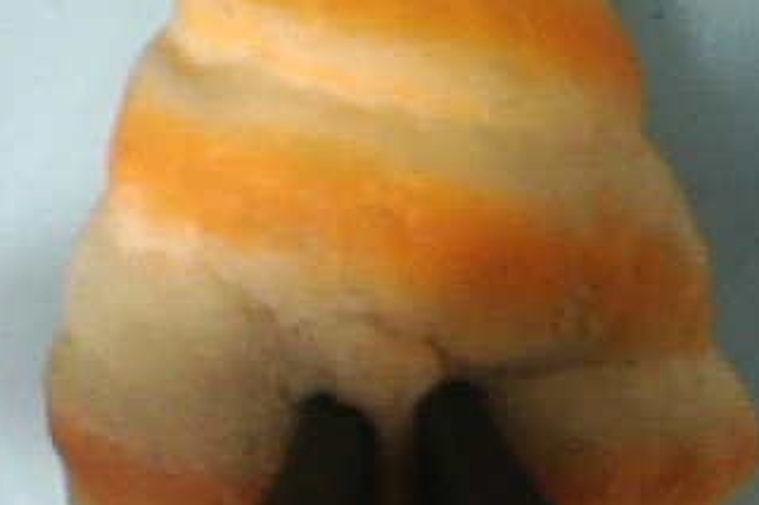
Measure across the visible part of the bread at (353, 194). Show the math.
True size ~ 6.5 cm
Edges: (66, 295), (642, 93)
Size in pixels = sqrt((642 - 66)**2 + (295 - 93)**2) = 610 px
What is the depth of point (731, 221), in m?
0.157
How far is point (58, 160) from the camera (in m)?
0.154
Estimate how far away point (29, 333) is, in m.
0.156
